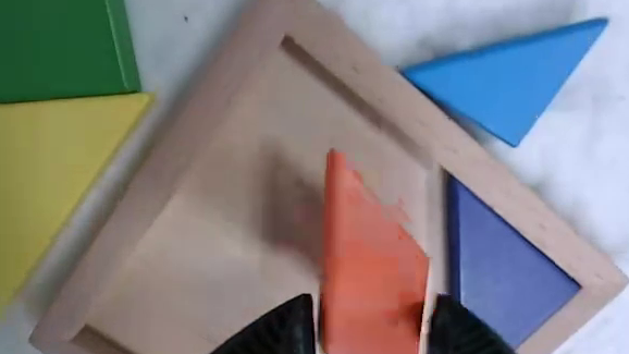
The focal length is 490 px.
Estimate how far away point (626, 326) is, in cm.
14.9
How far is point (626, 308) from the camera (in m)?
0.147
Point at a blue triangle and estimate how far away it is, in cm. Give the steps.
Pixel: (500, 86)
Endpoints: (503, 41), (526, 132)
Size in the image = sqrt((526 - 503)**2 + (132 - 41)**2) = 94 px
Physical size ~ 2.2 cm
Distance from the camera = focal length * physical size / size in the image = 490 * 2.2 / 94 = 11.5 cm
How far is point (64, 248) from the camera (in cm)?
13.9
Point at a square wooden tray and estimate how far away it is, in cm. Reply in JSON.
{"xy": [209, 240], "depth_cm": 13.7}
